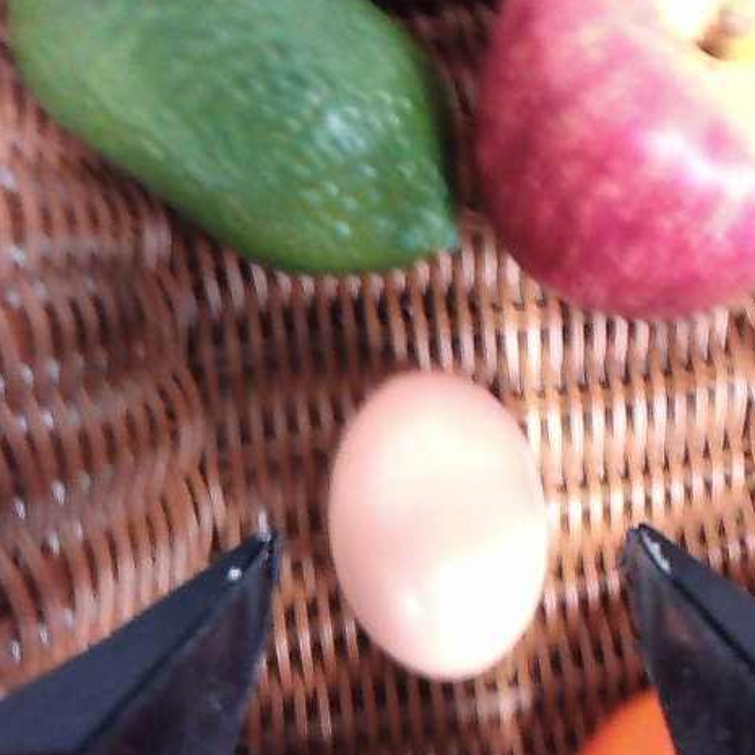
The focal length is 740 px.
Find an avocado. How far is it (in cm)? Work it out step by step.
Position in the image: (239, 122)
Edges: (69, 129), (448, 129)
Size in the image = 448 - 69 = 379 px
Real size ≈ 6.2 cm
Depth = focal length · real size / size in the image = 740 · 6.2 / 379 = 12.1 cm
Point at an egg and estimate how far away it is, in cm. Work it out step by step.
Position in the image: (437, 520)
Edges: (437, 372), (437, 679)
Size in the image = 679 - 372 = 307 px
Real size ≈ 5.9 cm
Depth = focal length · real size / size in the image = 740 · 5.9 / 307 = 14.2 cm
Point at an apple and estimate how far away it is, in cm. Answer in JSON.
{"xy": [692, 140], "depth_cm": 10.1}
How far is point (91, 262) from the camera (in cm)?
14.1
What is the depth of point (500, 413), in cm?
14.3
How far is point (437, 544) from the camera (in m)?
0.13
